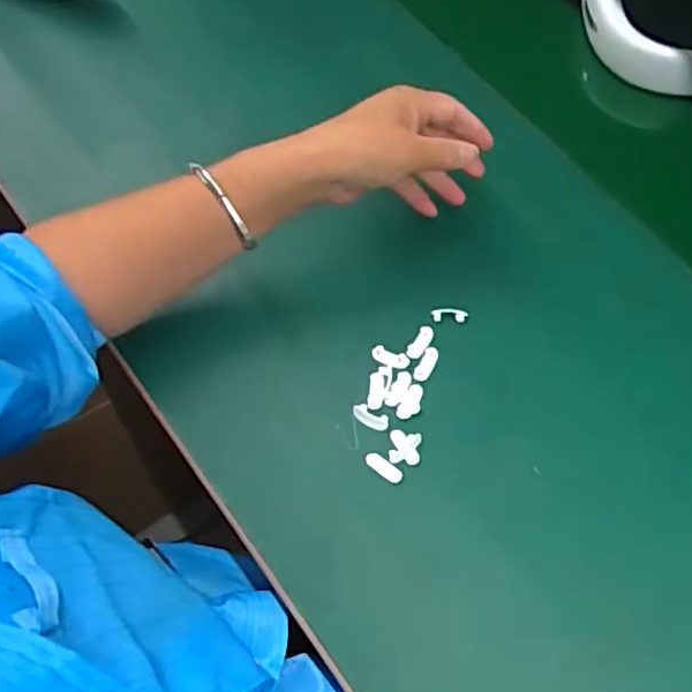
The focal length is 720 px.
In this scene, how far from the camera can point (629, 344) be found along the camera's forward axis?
0.52 meters

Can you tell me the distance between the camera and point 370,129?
0.48 m

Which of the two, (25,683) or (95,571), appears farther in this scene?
(95,571)

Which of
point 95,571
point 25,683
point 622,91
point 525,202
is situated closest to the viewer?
point 25,683

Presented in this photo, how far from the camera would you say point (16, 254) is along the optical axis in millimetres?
469

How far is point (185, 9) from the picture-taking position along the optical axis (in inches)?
29.94

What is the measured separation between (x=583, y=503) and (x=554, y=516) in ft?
0.07

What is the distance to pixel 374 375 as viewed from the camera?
1.693ft

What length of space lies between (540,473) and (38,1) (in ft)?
2.07

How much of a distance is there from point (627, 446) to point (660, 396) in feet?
0.16

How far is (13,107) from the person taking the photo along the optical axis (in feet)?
2.58

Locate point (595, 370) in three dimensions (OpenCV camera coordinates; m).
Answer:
(0.186, 0.019, 0.509)

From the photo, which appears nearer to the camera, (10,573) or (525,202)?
(10,573)

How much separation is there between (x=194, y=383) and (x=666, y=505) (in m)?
0.34

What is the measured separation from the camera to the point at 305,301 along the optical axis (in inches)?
22.35

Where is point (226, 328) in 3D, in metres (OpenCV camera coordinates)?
(-0.084, -0.010, 0.559)

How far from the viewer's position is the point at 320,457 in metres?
0.49

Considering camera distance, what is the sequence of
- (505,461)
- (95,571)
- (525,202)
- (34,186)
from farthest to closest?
(34,186) > (525,202) > (505,461) > (95,571)

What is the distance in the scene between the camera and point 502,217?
1.888ft

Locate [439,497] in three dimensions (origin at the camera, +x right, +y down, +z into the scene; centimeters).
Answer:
(6.6, 10.4, 47.6)

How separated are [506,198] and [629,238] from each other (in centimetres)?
10.3

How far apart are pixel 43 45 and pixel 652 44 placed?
551 mm

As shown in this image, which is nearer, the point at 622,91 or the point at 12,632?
the point at 12,632
